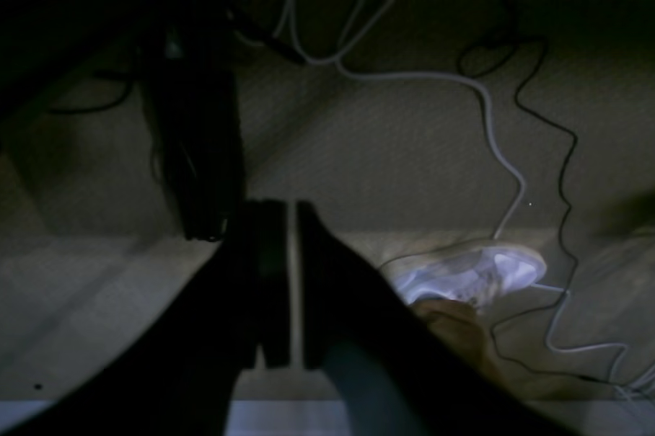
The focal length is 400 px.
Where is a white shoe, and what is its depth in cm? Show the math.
Position in the image: (469, 272)
Opposite edges: (457, 244), (471, 305)
Span in pixels = √((471 − 457)² + (305 − 244)²) = 63 px
Physical span ≈ 12.5 cm
Distance from the camera = focal length × physical span ÷ span in pixels = 400 × 12.5 ÷ 63 = 79.4 cm
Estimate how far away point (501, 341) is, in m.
1.003
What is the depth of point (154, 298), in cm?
88.3
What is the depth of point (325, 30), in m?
0.545
